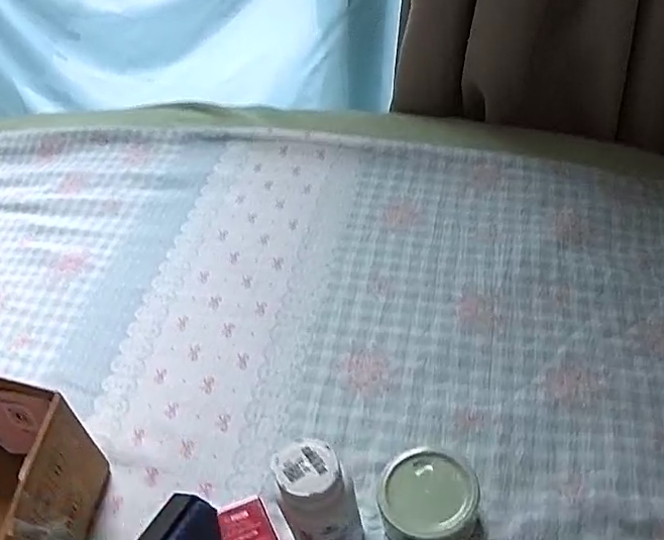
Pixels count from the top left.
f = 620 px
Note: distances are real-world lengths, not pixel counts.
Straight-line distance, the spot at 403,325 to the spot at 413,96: 41.6 cm.
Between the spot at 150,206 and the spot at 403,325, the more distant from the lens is the spot at 150,206.
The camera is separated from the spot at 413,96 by 82.9 cm.
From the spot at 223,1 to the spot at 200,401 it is 73.5 cm.
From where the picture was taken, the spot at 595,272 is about 55.7 cm away.
